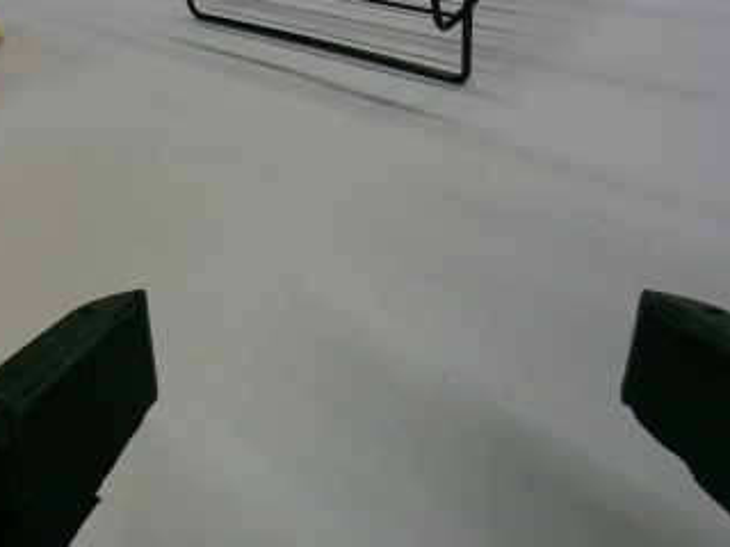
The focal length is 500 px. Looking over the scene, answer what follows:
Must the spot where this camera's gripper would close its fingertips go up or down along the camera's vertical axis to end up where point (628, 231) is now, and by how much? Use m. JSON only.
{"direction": "up", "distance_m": 0.021}

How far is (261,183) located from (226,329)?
7.2 cm

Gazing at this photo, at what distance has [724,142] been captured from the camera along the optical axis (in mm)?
188

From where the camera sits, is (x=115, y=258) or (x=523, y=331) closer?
(x=523, y=331)

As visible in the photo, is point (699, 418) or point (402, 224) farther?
point (402, 224)

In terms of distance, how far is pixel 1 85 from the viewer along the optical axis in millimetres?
303

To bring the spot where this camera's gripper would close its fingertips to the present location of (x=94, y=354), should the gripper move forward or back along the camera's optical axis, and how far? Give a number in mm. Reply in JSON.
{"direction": "back", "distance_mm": 41}

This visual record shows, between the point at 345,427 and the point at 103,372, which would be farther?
the point at 345,427

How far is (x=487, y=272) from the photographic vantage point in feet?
0.548

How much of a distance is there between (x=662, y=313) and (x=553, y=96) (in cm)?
16.2

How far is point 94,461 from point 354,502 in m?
0.075

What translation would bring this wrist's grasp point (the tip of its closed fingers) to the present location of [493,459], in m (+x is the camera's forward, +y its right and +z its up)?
(0.018, 0.030, -0.042)

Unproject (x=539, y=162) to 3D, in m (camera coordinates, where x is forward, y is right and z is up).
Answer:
(0.195, 0.067, 0.043)

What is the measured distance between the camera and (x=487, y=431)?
0.135 m

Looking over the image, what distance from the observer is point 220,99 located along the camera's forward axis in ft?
0.836

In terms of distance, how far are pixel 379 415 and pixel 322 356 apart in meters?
0.027

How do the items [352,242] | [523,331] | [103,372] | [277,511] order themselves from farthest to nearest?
[352,242] → [523,331] → [277,511] → [103,372]

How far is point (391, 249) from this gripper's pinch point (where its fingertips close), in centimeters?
6.8

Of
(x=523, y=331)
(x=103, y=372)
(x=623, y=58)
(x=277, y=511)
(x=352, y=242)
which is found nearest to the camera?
(x=103, y=372)

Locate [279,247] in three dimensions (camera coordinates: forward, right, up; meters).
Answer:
(0.186, -0.032, 0.010)

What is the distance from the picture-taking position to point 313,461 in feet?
0.447

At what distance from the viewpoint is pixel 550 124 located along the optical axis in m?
0.208

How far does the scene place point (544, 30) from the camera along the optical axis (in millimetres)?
251

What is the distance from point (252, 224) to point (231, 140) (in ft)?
0.196

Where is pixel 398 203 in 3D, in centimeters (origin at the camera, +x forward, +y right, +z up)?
(19.2, 1.2, 2.7)

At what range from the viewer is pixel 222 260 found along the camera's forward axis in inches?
7.32

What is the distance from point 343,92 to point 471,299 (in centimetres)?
13.5
